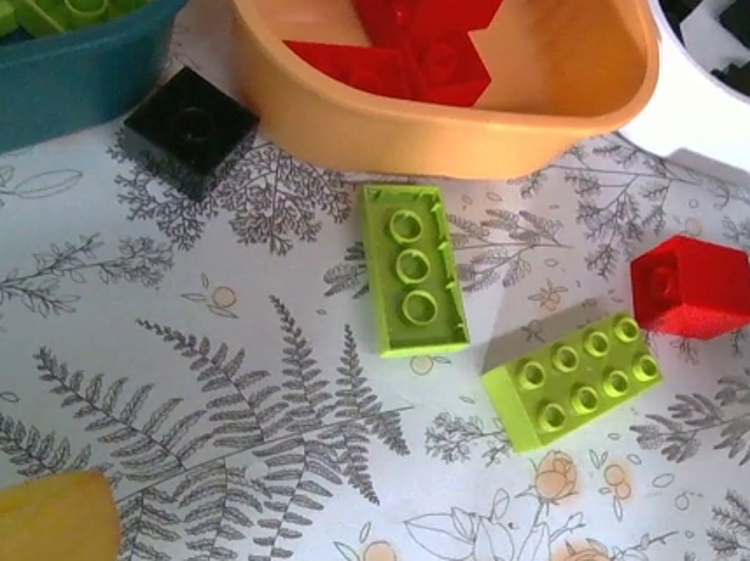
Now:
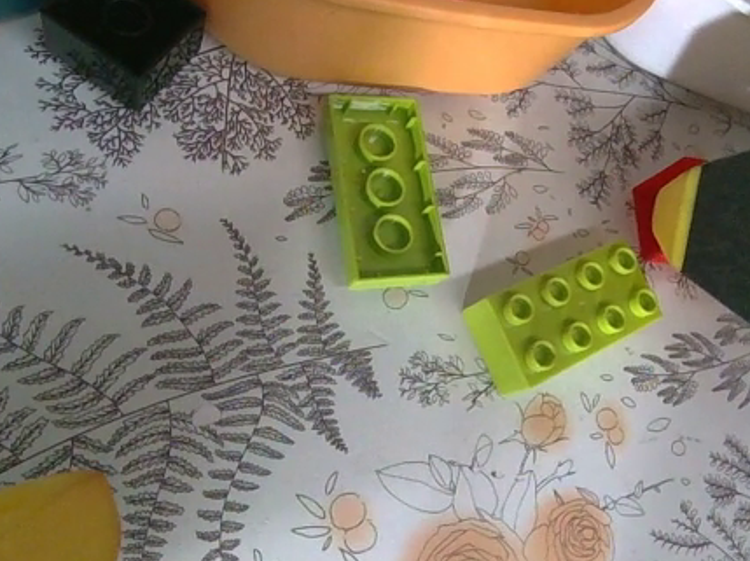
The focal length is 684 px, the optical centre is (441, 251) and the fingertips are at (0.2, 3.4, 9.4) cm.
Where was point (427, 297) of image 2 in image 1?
[450, 364]
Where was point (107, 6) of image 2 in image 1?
[177, 115]
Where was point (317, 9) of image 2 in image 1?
[351, 119]
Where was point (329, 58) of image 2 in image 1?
[362, 154]
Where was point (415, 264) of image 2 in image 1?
[439, 334]
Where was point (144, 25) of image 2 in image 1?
[207, 131]
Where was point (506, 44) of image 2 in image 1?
[516, 142]
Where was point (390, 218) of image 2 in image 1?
[417, 293]
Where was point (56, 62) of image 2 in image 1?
[132, 161]
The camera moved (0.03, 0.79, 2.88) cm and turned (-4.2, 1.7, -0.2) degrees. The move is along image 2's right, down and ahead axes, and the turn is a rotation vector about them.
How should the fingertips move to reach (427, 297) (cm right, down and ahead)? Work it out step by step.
In image 1: (450, 364)
Lens distortion: small
Without the rotation = (450, 364) rotated by (4.2, -1.7, 0.2) degrees = (429, 313)
Disparity in y = 313 - 297 = 16 px
Pixels from centre = 313 - 251 = 62 px
Depth = (focal length × move down - pixels from centre × move ahead) / disparity = (684 × 0.79 - 62 × 2.88) / 16 = (540.36 - 178.56) / 16 = 361.8 / 16 = 22.6 cm
Right of the camera = (x - centre x) × depth / focal length = (427 - 441) × 22.6 / 684 = -0.5 cm
Down from the camera = (y - centre y) × depth / focal length = (297 - 251) × 22.6 / 684 = 1.5 cm
Offset = (right, down, depth) - fingertips = (-0.5, 1.5, 22.6) - (0.2, 3.4, 9.4) = (-0.7, -1.9, 13.2) cm
Between the fingers? no
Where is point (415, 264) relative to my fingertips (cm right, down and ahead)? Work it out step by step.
In image 1: (439, 334)
Lens distortion: small, but there's too little parallax to triangulate reliably
Depth by eye ≈ 21.8 cm
Right of the camera = (x - centre x) × depth / focal length = (415 - 441) × 21.8 / 684 = -0.8 cm
Down from the camera = (y - centre y) × depth / focal length = (264 - 251) × 21.8 / 684 = 0.4 cm
Offset = (right, down, depth) - fingertips = (-0.8, 0.4, 21.8) - (0.2, 3.4, 9.4) = (-1.0, -3.0, 12.4) cm
Between the fingers? no
